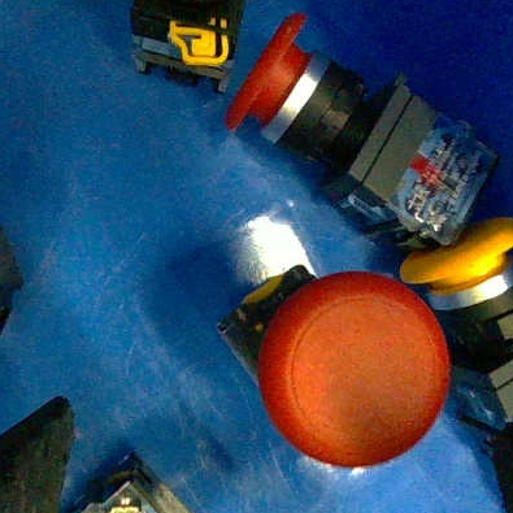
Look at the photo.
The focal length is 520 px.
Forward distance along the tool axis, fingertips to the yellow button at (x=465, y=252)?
Approx. 5.4 cm.

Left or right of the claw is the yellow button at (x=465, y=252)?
Right.

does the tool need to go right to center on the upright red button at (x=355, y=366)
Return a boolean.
True

